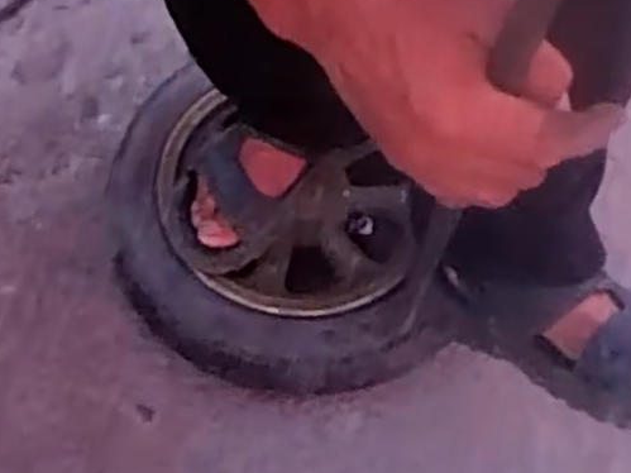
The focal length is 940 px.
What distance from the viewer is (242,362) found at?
35.44 inches

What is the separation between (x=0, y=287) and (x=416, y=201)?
1.453 ft

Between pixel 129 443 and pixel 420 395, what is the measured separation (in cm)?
28.2

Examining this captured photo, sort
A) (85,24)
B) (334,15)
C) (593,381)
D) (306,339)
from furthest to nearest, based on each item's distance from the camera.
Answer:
1. (85,24)
2. (306,339)
3. (593,381)
4. (334,15)

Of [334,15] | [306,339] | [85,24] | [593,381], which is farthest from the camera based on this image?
[85,24]

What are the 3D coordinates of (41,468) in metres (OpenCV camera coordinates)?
(-0.261, 0.221, 0.885)

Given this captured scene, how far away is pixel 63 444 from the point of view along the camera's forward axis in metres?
0.896

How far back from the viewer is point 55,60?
110.1 centimetres

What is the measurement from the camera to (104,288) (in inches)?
37.41

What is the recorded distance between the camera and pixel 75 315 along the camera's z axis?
94.3cm

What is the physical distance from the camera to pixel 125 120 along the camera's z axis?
41.69 inches

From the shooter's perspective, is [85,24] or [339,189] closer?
[339,189]

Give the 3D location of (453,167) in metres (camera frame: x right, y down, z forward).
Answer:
(0.059, -0.030, 0.415)

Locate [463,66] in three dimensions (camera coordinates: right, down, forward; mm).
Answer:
(60, -69, 389)

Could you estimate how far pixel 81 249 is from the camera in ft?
3.195

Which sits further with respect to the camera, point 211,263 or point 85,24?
point 85,24

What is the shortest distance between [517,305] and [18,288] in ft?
1.646

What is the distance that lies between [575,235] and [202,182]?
1.119 ft

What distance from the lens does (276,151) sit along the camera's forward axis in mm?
856

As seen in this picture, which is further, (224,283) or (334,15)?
(224,283)

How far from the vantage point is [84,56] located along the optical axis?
1099 mm

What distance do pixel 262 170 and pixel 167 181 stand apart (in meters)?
0.122

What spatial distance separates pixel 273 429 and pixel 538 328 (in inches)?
10.70
